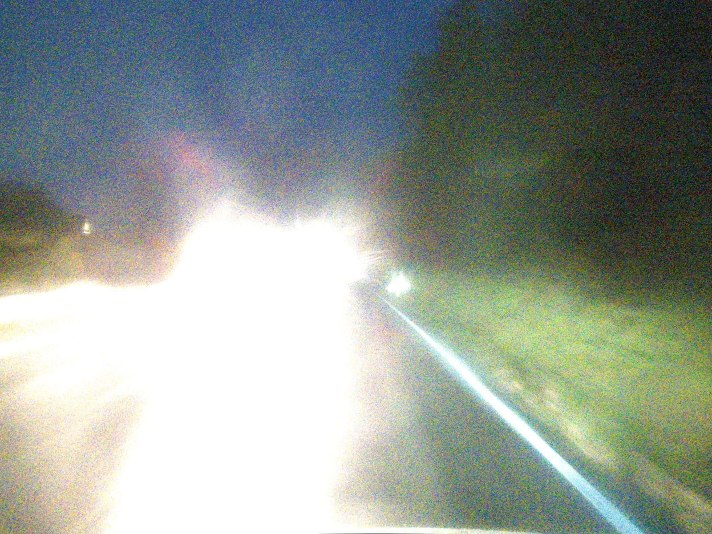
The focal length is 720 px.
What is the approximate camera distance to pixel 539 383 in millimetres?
9477

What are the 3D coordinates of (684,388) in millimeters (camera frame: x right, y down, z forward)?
(3477, 1225, 7525)

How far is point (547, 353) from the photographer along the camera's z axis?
11970 millimetres

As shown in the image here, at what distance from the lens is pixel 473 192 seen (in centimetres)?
3500

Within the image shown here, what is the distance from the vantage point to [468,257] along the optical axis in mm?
30411

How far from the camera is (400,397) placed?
8365 mm

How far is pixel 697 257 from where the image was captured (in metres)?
11.4

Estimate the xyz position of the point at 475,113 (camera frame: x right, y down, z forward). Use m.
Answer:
(5.75, -7.06, 34.51)

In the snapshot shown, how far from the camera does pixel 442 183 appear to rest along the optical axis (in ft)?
169

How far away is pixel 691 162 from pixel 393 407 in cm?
842

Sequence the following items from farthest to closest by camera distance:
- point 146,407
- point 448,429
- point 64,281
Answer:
point 64,281 → point 146,407 → point 448,429

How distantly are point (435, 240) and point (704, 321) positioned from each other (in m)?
40.9

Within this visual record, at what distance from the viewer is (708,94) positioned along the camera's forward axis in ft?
39.9

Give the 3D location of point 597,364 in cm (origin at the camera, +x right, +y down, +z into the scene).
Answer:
(332, 128, 981)

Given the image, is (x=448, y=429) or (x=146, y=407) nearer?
(x=448, y=429)

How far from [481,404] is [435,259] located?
104ft

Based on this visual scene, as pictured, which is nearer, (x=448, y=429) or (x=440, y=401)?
(x=448, y=429)

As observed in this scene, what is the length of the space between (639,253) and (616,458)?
28.5ft

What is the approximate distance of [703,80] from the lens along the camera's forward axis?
478 inches

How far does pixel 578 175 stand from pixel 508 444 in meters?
13.3

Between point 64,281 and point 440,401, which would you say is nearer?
point 440,401

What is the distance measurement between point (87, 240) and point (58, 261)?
6.80 ft

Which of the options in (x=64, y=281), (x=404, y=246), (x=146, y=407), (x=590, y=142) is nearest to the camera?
(x=146, y=407)
